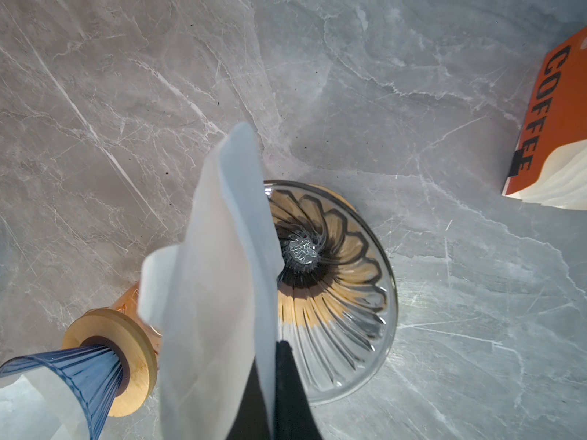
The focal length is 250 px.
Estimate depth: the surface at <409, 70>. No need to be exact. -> 26 centimetres
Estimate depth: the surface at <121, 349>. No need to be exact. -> 22 centimetres
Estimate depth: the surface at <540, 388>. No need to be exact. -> 28 centimetres
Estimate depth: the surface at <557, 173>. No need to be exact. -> 20 centimetres
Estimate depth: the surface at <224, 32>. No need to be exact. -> 27 centimetres
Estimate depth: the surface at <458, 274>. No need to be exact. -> 27 centimetres
